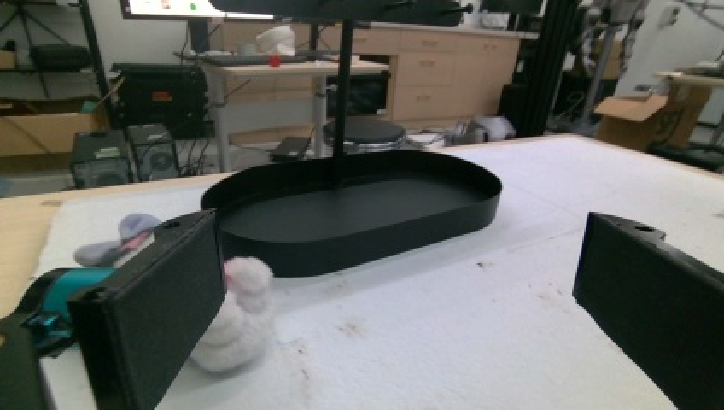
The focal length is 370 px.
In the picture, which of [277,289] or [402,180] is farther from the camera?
[402,180]

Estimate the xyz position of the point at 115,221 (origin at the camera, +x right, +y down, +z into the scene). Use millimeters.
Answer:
(-219, 14, 326)

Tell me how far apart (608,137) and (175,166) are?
232.9 centimetres

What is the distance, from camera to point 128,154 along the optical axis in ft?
4.459

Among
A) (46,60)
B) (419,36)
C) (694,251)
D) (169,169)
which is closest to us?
(694,251)

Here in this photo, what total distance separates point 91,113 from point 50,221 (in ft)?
6.849

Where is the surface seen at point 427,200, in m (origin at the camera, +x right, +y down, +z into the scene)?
(0.071, -0.005, 0.401)

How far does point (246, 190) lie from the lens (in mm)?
369

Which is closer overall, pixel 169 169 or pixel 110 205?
pixel 110 205

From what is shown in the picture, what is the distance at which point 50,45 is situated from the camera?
2.251 m

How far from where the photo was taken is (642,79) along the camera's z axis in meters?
3.841

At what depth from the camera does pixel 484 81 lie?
3.342 metres

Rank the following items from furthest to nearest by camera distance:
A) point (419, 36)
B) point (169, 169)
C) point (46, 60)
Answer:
point (419, 36)
point (46, 60)
point (169, 169)

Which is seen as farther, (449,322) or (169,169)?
(169,169)

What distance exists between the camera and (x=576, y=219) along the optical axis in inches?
15.09

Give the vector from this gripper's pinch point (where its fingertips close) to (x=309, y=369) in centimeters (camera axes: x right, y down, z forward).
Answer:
(-3.8, 8.1, 8.5)

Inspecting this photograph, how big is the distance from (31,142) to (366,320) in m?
2.393

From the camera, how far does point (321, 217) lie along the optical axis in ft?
1.155

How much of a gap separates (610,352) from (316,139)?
2.000 metres

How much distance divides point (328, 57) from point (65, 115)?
1.421 metres

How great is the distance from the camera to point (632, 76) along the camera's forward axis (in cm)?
388.3

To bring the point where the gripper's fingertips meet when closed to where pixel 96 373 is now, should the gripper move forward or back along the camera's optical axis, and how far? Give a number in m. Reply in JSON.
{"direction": "back", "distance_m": 0.058}

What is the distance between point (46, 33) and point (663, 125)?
3.790 meters

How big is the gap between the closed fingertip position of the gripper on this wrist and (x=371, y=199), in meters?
0.282

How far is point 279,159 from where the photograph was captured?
2.316 meters

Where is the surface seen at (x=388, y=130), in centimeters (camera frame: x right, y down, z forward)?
(9.9, -28.2, 141.0)

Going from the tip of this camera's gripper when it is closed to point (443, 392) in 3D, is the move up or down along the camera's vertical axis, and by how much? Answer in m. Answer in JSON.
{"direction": "down", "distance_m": 0.090}
